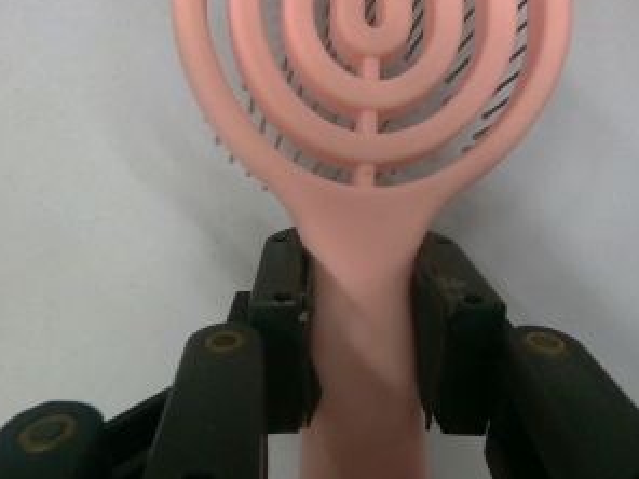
Straight-line distance, the handle located at (365, 309) to the spot at (93, 398): 0.083 meters.
From the look of it, the spot at (434, 311) is 0.069 meters from the camera.
The offset in depth of the spot at (612, 294) relative to the spot at (406, 346) is 0.053 meters.
